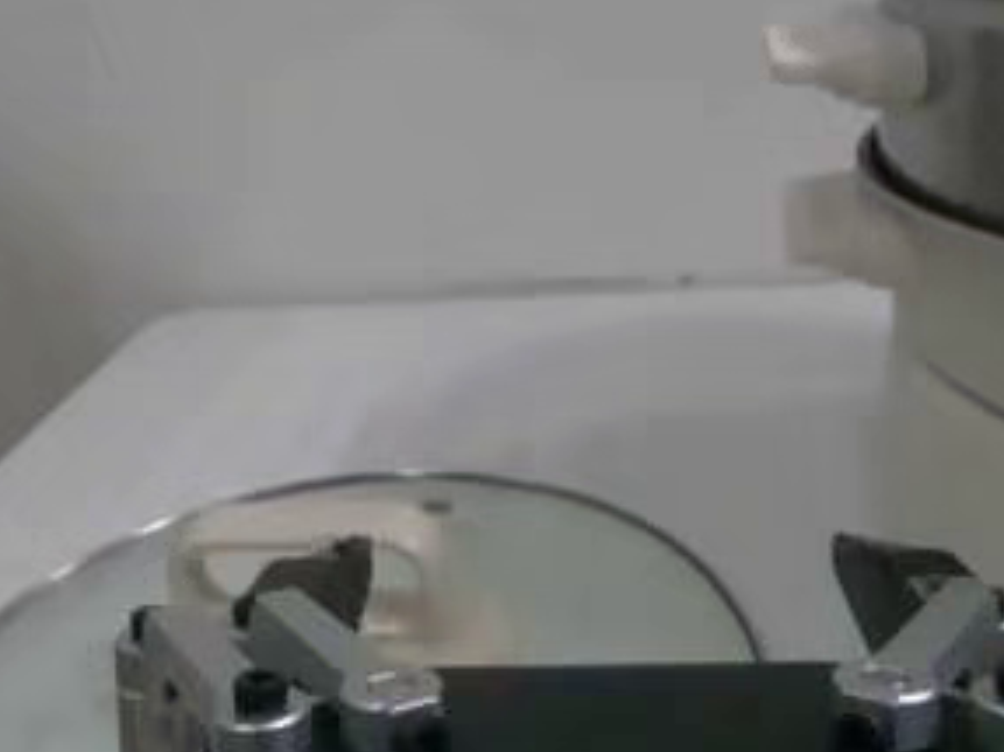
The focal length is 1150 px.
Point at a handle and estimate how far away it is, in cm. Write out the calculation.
Position in the image: (851, 50)
Edge pixels: (769, 26), (928, 70)
Span in pixels = sqrt((928 - 769)**2 + (70 - 26)**2) = 165 px
True span ~ 5.2 cm
Depth = focal length * true span / span in pixels = 1150 * 5.2 / 165 = 36.2 cm
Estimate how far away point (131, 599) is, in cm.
43.9
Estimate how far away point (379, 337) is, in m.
0.674
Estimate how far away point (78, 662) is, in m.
0.404
